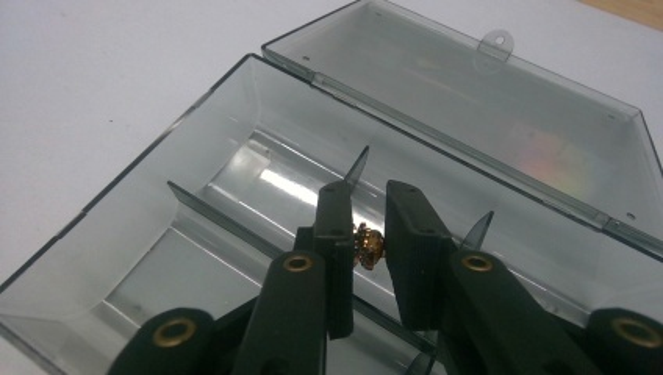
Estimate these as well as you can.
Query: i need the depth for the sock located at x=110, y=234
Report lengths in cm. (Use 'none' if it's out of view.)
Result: none
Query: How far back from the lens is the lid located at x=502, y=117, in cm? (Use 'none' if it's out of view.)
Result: 19.3 centimeters
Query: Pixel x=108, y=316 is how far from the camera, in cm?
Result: 13.4 centimeters
